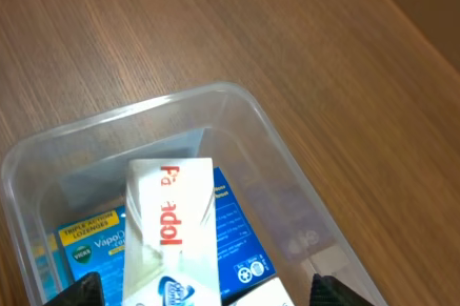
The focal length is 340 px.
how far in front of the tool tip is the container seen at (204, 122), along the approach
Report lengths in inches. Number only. 5.1
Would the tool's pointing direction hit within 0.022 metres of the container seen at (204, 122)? yes
